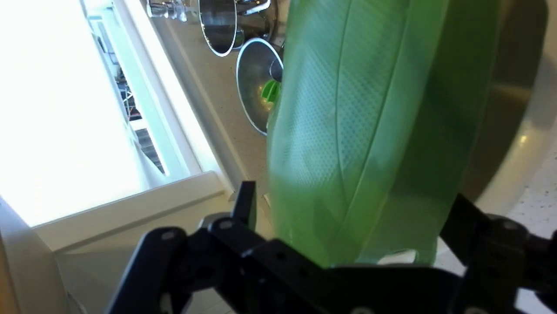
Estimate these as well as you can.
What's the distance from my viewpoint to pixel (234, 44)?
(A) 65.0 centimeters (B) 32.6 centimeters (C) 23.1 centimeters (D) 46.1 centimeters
A
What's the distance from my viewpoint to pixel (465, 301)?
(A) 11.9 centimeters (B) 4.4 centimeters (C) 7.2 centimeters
C
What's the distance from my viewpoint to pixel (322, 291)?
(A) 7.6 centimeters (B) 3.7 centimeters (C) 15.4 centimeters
A
